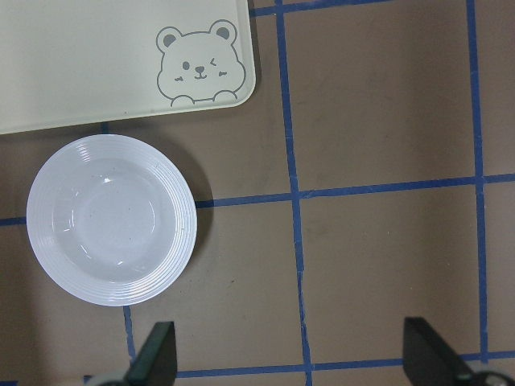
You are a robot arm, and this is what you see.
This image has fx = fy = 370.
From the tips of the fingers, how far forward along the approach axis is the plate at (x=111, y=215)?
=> 0.346 meters
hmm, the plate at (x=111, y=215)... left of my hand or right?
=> left
